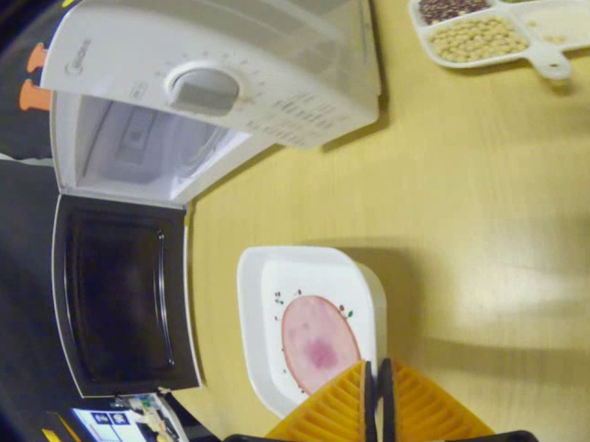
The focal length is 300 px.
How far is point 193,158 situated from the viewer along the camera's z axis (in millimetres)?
395

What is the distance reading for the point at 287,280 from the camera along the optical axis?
0.23 m

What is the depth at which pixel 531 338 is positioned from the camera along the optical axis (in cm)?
11.0

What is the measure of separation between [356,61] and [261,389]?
0.32m

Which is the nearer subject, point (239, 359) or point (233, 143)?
point (233, 143)

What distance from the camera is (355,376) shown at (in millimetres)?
117

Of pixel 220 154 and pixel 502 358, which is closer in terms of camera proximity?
pixel 502 358

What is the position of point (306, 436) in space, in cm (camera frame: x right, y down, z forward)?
(-0.2, 8.0, 7.2)

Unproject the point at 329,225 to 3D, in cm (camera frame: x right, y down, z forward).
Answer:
(2.9, 0.4, 24.7)

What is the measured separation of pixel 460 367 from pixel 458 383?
0.01m

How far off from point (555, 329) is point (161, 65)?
26.7 centimetres

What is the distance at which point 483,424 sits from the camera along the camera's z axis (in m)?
0.06

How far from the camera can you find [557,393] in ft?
0.28

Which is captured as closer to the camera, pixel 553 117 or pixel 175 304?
pixel 553 117

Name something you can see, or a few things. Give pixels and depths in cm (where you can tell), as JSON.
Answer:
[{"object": "divided tray", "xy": [513, 19]}, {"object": "wooden table", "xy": [558, 214], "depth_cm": 11.1}, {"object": "plate", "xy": [292, 290], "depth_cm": 22.3}, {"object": "wood table", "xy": [513, 214], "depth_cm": 13.2}, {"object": "monitor", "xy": [112, 436]}]

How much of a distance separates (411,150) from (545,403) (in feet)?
0.71

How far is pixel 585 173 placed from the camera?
3.86 inches

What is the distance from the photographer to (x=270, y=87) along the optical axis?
15.8 cm
